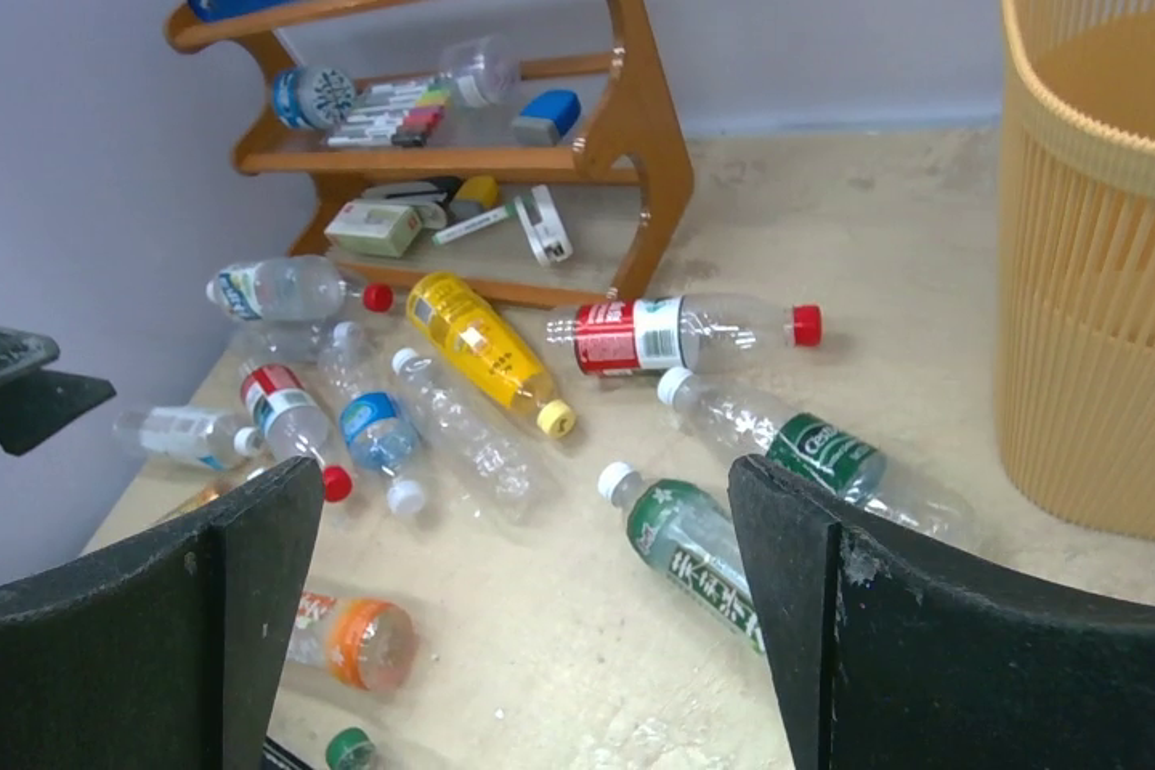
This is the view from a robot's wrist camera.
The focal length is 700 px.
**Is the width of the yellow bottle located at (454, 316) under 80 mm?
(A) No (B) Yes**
(B)

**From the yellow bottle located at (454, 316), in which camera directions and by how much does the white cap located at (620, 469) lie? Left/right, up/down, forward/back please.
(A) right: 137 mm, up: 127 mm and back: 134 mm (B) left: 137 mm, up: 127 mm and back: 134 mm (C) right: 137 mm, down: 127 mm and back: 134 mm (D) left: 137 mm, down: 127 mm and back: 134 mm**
(C)

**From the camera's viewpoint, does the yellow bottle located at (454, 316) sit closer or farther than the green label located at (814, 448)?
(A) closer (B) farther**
(B)

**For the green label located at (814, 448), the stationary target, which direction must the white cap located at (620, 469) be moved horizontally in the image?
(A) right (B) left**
(A)

